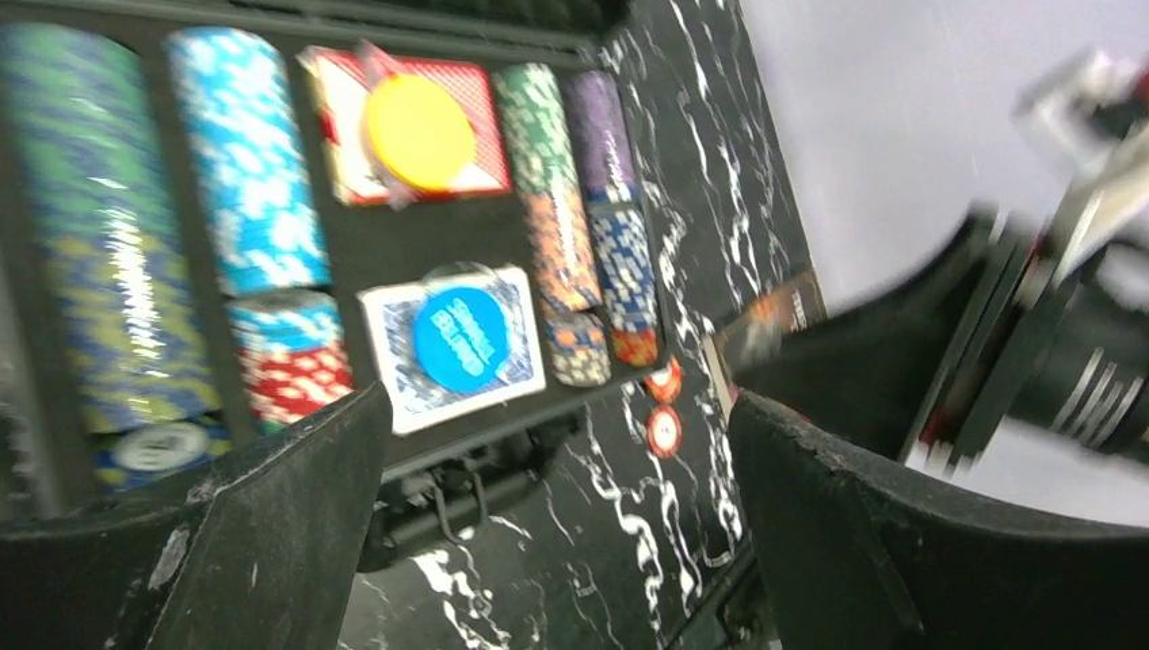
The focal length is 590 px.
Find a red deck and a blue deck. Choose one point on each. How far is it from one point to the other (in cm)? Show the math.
Red deck: pixel (468, 102), depth ≈ 29.9 cm
Blue deck: pixel (393, 366), depth ≈ 26.6 cm
Gap in the image plane ≈ 13.6 cm
Depth gap = 29.9 - 26.6 = 3.3 cm
Straight-line distance = √(gap in the image plane² + depth gap²) = √(13.6² + 3.3²) = 14.0 cm
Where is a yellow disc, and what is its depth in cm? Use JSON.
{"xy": [419, 132], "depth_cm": 26.2}
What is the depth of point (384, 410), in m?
0.146
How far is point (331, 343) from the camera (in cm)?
24.2
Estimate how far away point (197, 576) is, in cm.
7.2
